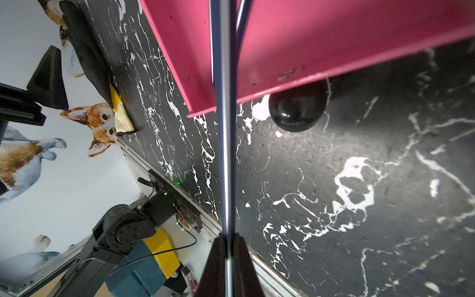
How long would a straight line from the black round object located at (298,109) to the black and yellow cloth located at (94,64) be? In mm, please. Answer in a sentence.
It comes to 385 mm.

